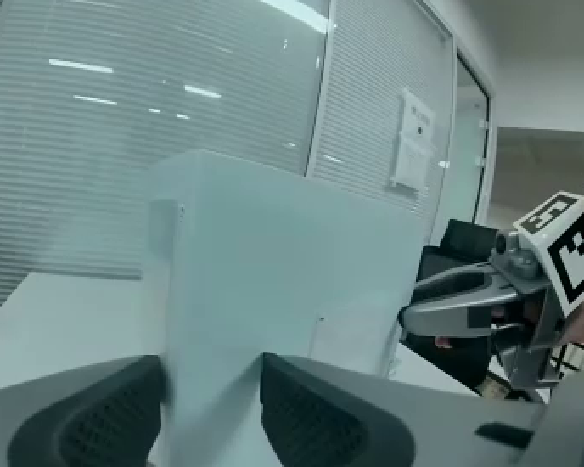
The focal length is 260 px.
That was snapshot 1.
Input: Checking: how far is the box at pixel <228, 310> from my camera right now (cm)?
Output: 10.2 centimetres
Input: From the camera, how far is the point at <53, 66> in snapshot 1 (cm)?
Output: 42.3 centimetres
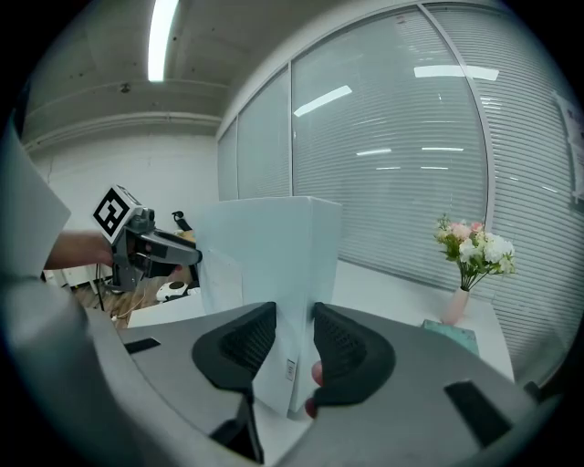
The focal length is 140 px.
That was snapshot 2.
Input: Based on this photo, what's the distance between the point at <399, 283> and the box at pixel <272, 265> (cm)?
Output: 69.3 centimetres
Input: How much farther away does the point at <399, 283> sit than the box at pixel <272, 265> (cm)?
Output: 42.6 centimetres
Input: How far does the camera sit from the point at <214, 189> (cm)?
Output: 260.8 centimetres
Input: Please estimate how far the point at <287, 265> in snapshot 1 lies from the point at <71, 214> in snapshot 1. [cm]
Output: 75.3 centimetres
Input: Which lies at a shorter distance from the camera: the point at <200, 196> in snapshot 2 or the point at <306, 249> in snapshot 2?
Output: the point at <306, 249> in snapshot 2
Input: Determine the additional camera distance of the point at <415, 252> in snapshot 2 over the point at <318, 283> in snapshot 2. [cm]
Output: 41.0 centimetres
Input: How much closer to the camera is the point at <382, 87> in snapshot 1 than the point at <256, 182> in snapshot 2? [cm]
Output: 25.4 centimetres
